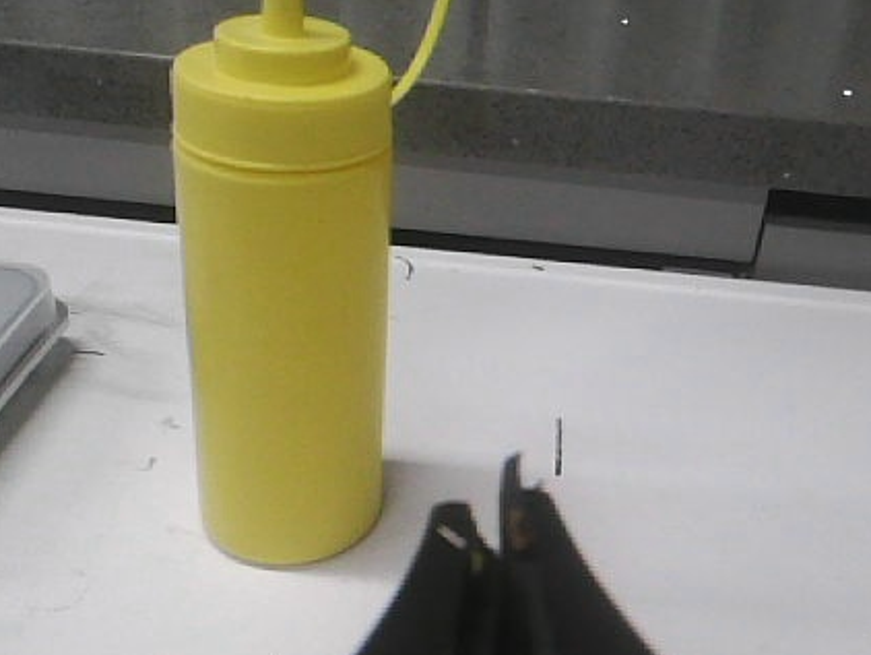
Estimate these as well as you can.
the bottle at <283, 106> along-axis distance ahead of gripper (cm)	16
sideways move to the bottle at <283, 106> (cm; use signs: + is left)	5
